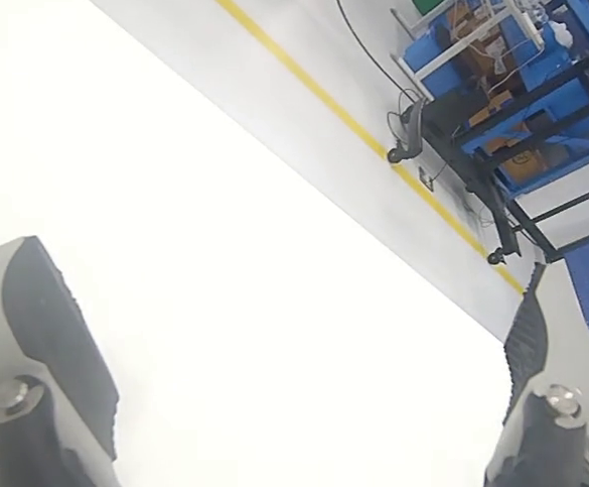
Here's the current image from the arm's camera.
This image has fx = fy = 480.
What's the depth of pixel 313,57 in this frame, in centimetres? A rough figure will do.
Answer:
225
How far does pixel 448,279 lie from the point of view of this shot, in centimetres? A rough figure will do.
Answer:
233
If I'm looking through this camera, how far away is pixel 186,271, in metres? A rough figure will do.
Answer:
0.35
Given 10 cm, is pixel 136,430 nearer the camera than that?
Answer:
no
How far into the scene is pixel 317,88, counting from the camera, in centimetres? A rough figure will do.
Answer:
215
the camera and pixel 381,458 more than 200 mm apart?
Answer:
yes
